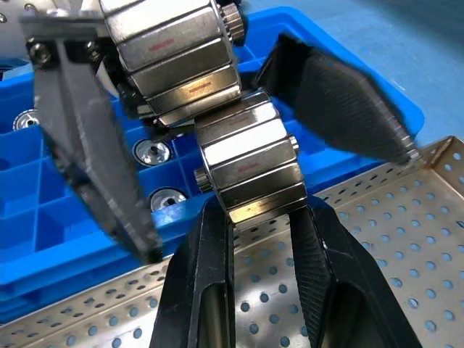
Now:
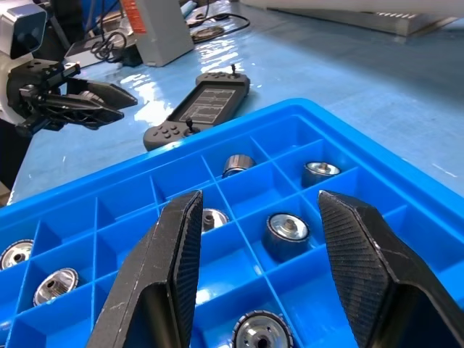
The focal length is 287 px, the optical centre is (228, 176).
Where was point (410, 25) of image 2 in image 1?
out of view
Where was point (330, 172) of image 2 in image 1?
hidden
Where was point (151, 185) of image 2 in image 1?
hidden
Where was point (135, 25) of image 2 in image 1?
out of view
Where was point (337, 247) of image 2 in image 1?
on the gripper
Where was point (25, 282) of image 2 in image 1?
[42, 138]
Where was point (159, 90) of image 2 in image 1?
out of view
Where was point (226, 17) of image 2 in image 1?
out of view
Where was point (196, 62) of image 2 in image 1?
out of view
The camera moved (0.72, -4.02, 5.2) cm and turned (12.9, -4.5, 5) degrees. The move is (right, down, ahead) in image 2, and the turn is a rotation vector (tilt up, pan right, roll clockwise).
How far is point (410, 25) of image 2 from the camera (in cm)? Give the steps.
In image 1: out of view, so can't triangulate
Depth by eye ≈ 47.4 cm
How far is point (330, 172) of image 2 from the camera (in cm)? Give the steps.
In image 1: hidden, so can't triangulate
Depth by eye ≈ 23.5 cm
